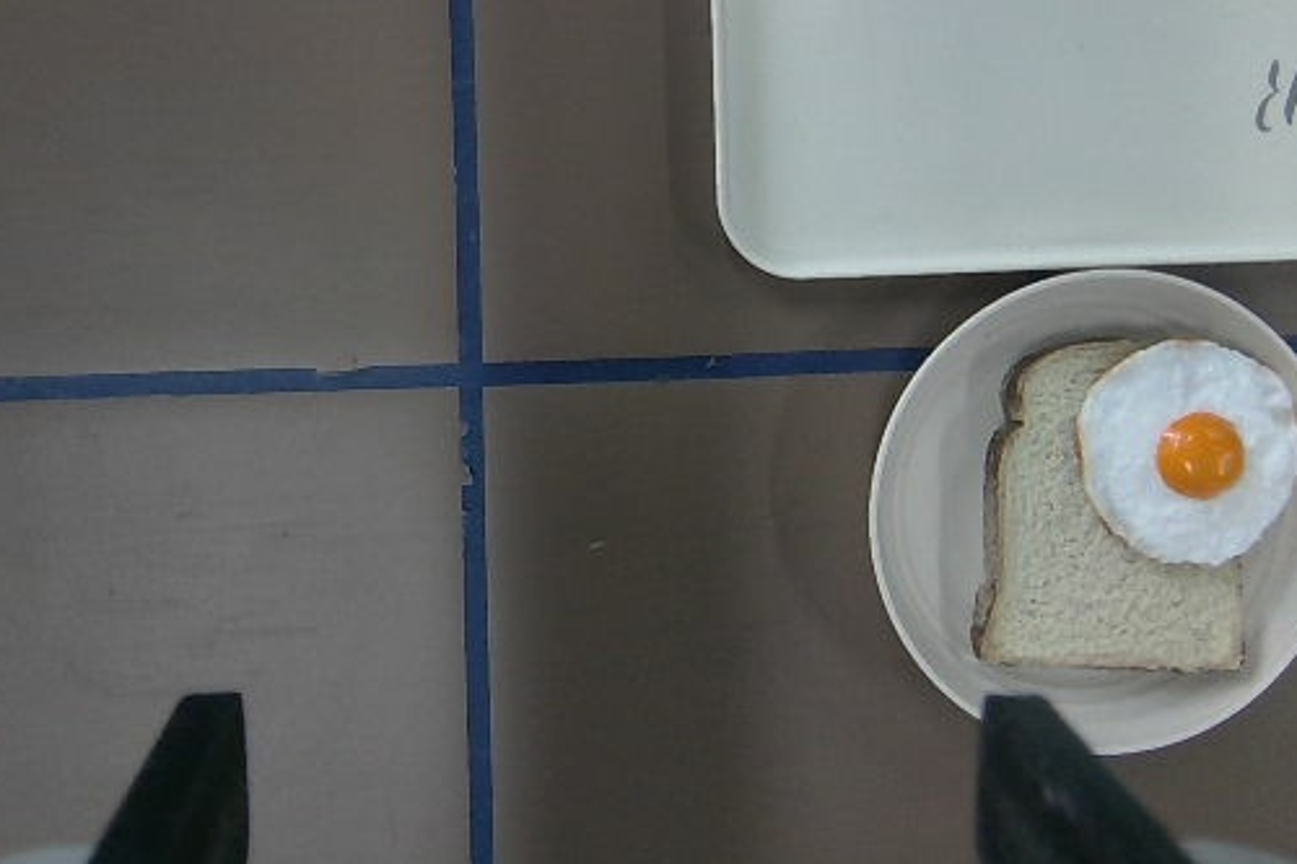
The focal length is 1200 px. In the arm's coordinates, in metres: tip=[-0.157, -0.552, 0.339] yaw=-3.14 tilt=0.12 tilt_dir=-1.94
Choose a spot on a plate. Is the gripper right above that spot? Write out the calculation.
Plate: pixel (929, 522)
Spot straight below the gripper: (512, 431)
Gap right in the picture: about 0.175 m
Gap up in the picture: about -0.042 m
Picture right, in the arm's axes = (cos(yaw), sin(yaw)) = (cos(-3.14), sin(-3.14)) = (-1.000, -0.002)
Picture up, in the arm's axes = (-sin(yaw), cos(yaw)) = (0.002, -1.000)
Move = gap right * picture right + gap up * picture up = 0.175 * (-1.000, -0.002) + (-0.042) * (0.002, -1.000) = (-0.175, 0.042) m
Target = tip + move = (-0.157, -0.552) + (-0.175, 0.042) = (-0.332, -0.510) m
Length of the move = sqrt((-0.175)^2 + 0.042^2) = 0.180 m
Lined up (within 0.02 m)? 0.180 >= 0.02, so no
